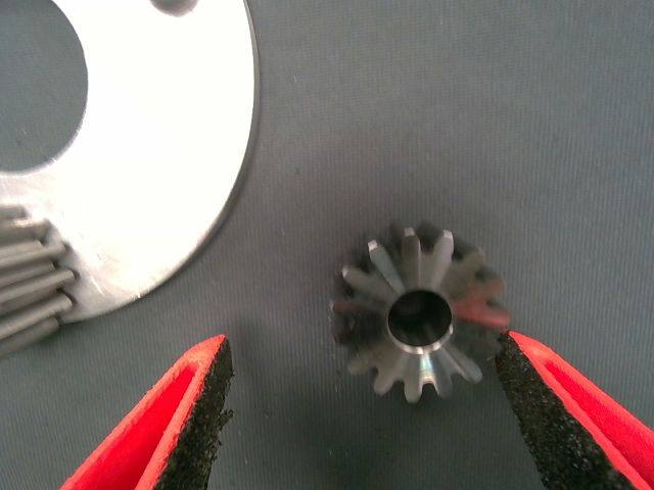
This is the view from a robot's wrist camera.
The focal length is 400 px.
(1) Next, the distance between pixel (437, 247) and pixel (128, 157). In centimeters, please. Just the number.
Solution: 8.7
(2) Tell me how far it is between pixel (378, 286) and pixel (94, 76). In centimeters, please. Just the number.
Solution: 9.5
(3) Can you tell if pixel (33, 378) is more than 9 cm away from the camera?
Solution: yes
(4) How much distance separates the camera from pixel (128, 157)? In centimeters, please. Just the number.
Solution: 11.0
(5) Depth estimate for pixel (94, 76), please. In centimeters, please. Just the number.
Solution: 10.7
